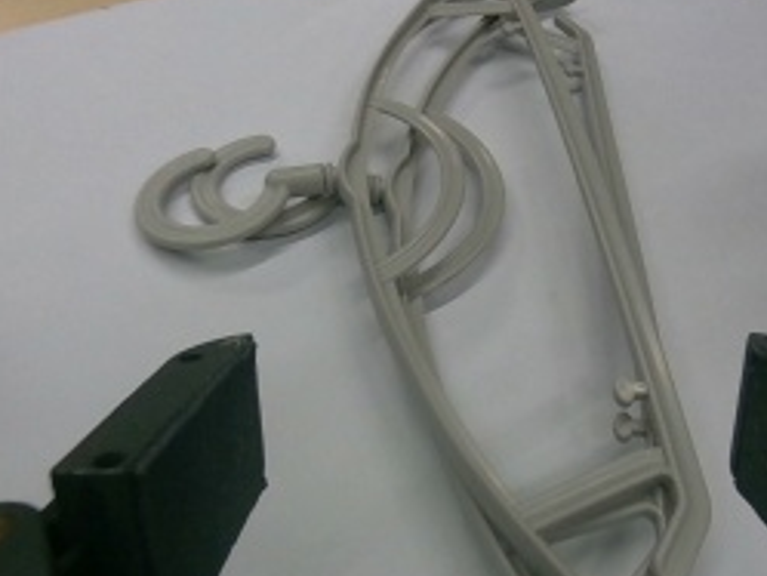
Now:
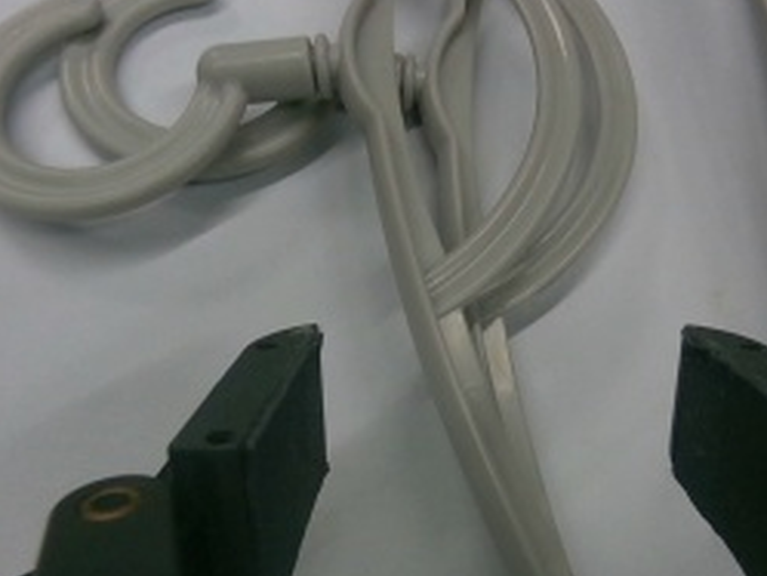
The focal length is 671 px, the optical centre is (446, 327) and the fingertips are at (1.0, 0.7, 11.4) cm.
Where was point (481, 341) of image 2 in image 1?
[408, 306]
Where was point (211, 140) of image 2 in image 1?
[267, 214]
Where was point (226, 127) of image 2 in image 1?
[276, 208]
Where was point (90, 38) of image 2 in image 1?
[208, 171]
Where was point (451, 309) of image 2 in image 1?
[389, 280]
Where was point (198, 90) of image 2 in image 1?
[264, 190]
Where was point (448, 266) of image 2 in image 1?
[389, 260]
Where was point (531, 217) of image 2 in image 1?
[436, 235]
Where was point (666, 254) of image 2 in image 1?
[525, 273]
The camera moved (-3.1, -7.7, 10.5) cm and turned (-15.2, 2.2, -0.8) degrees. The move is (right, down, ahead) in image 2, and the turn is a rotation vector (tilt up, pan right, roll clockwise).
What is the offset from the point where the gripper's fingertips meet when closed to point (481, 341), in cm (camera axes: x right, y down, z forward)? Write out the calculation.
Match in image 1: (408, 306)
Lens distortion: small
Corrected for the turn = (408, 306) rotated by (15.2, -2.2, 0.8) degrees = (381, 121)
Shift in y = 121 - 341 = -220 px
Pixels from centre = 121 - 327 = -206 px
Depth = (focal length * move down - pixels from centre * move ahead) / shift = (671 * (-7.7) - (-206) * 10.5) / (-220) = (-5166.7 - (-2163)) / (-220) = -3003.7 / (-220) = 13.7 cm
Right of the camera = (x - centre x) * depth / focal length = (481 - 446) * 13.7 / 671 = 0.7 cm
Down from the camera = (y - centre y) * depth / focal length = (341 - 327) * 13.7 / 671 = 0.3 cm
Offset = (right, down, depth) - fingertips = (0.7, 0.3, 13.7) - (1.0, 0.7, 11.4) = (-0.3, -0.4, 2.3) cm
Between the fingers? no
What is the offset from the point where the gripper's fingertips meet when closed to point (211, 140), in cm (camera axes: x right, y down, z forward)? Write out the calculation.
Match in image 1: (267, 214)
Lens distortion: small
Corrected for the turn = (267, 214) rotated by (15.2, -2.2, 0.8) degrees = (225, 12)
Shift in y = 12 - 140 = -128 px
Pixels from centre = 12 - 327 = -315 px
Depth = (focal length * move down - pixels from centre * move ahead) / shift = (671 * (-7.7) - (-315) * 10.5) / (-128) = (-5166.7 - (-3307.5)) / (-128) = -1859.2 / (-128) = 14.5 cm
Right of the camera = (x - centre x) * depth / focal length = (211 - 446) * 14.5 / 671 = -5.1 cm
Down from the camera = (y - centre y) * depth / focal length = (140 - 327) * 14.5 / 671 = -4.0 cm
Offset = (right, down, depth) - fingertips = (-5.1, -4.0, 14.5) - (1.0, 0.7, 11.4) = (-6.1, -4.7, 3.1) cm
Between the fingers? no
